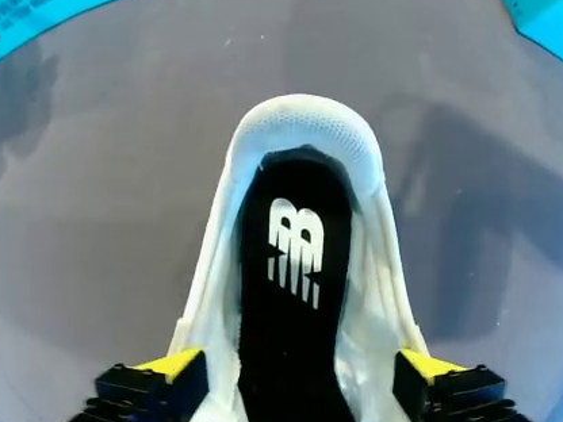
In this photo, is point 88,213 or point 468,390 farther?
point 88,213

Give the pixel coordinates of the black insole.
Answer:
[295,323]

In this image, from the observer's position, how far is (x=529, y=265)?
0.613 ft

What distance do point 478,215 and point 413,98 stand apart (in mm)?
108

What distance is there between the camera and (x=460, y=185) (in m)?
0.192

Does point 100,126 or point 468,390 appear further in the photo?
point 100,126

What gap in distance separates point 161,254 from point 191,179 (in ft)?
0.188

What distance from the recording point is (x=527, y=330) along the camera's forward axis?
0.182 m

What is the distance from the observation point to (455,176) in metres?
0.192

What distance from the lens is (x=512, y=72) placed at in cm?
20.1

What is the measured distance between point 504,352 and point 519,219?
12.6 centimetres

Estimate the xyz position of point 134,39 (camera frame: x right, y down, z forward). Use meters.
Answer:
(-0.135, -0.161, 0.202)

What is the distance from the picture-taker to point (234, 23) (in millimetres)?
202

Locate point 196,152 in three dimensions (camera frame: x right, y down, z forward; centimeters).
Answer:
(-6.0, -4.3, 19.3)

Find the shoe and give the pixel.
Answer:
(303, 139)

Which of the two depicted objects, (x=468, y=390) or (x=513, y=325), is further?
(x=513, y=325)

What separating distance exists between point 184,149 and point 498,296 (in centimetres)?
28.1

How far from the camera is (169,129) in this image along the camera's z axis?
7.68 inches

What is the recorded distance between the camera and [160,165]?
0.633 ft
